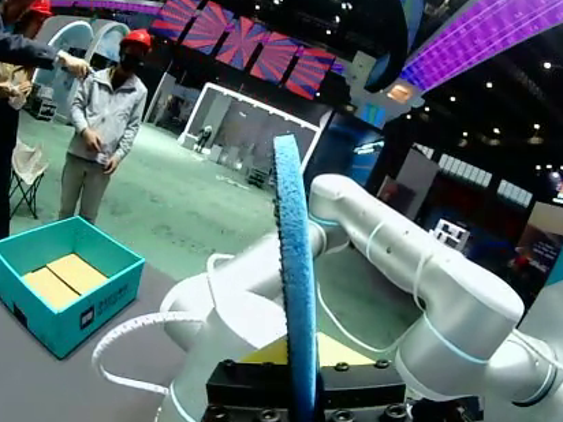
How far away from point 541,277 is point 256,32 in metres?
7.916

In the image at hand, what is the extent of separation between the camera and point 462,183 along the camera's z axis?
537.4cm

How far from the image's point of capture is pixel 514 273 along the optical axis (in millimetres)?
3729

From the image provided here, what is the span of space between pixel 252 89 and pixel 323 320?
18.515 ft

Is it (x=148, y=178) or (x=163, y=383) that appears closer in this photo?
(x=163, y=383)

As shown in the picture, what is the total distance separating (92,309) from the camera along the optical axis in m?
0.541

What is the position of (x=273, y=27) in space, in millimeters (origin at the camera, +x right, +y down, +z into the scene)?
(-324, -4473, 6061)

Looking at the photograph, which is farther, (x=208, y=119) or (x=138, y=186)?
(x=208, y=119)

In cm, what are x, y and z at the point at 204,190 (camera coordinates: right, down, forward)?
(-143.8, -38.8, 524.7)

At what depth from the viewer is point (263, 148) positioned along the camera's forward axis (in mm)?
6791

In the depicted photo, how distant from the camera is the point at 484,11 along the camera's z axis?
2.602 m

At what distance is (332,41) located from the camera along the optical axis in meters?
5.891

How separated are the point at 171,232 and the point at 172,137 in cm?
472.6

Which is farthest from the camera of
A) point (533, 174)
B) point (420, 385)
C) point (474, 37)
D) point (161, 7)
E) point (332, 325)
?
point (161, 7)

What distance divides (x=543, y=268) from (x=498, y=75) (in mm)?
3542

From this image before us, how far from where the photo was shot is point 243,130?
6791mm

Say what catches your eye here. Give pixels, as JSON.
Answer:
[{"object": "insole", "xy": [291, 314]}]

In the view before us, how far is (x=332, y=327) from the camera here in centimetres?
266.1
